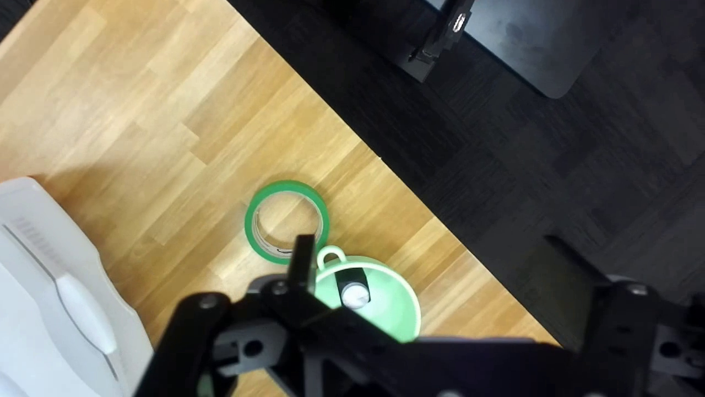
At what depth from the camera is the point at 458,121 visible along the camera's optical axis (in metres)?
1.275

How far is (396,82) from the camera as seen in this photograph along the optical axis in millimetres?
1229

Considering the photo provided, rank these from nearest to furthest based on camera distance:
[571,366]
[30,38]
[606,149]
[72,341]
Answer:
1. [571,366]
2. [72,341]
3. [30,38]
4. [606,149]

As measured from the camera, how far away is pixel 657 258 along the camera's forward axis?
1.447 m

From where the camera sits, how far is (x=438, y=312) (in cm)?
54.4

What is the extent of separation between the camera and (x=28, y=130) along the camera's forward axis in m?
0.454

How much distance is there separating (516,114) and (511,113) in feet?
0.057

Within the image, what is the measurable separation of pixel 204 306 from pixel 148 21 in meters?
0.443

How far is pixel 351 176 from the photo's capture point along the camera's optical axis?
49.4 centimetres

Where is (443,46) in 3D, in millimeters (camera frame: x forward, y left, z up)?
(465, -105, 177)

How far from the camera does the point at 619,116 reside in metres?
1.320

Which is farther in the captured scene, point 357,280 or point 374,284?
point 374,284

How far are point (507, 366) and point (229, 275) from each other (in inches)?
18.07

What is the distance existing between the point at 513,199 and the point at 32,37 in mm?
1287

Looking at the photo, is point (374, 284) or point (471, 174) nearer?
point (374, 284)

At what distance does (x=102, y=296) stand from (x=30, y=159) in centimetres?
19.3

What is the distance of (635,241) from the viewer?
1428 mm

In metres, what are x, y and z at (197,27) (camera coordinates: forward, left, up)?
(0.445, 0.170, 0.190)

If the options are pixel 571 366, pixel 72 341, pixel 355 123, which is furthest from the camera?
pixel 355 123

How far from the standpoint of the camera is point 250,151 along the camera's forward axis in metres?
0.476

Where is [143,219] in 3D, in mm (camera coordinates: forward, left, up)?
(478, 247, -23)

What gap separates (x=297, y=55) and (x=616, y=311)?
1.199 metres
